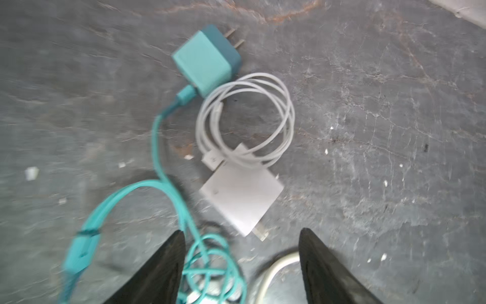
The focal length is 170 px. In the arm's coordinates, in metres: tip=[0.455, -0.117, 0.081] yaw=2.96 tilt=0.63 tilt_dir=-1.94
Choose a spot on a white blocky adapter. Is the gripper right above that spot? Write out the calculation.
White blocky adapter: pixel (242, 197)
Spot straight below the gripper: (236, 222)
Gap right in the picture: about 0.004 m
Gap up in the picture: about 0.017 m
Picture right, in the arm's axes = (cos(yaw), sin(yaw)) = (cos(2.96), sin(2.96)) = (-0.984, 0.181)
Picture up, in the arm's axes = (-sin(yaw), cos(yaw)) = (-0.181, -0.984)
Move = gap right * picture right + gap up * picture up = 0.004 * (-0.984, 0.181) + 0.017 * (-0.181, -0.984) = (-0.007, -0.016) m
Goal = tip + move = (0.455, -0.117) + (-0.007, -0.016) = (0.448, -0.133) m
Distance to move = sqrt((-0.007)^2 + (-0.016)^2) = 0.017 m
Lined up (within 0.02 m)? 0.017 < 0.02, so yes
